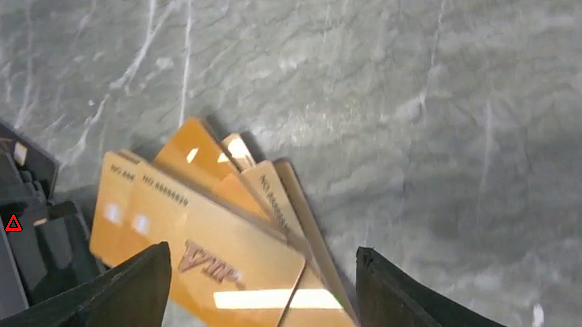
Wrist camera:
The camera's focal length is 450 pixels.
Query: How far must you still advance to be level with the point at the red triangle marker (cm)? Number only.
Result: 6.3
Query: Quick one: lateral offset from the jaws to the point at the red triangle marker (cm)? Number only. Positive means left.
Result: 13.8
